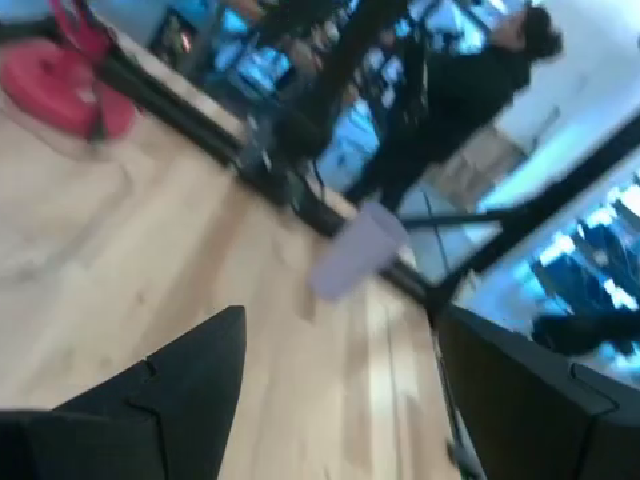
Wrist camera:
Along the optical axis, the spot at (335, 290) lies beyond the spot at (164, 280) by 15.5 centimetres.
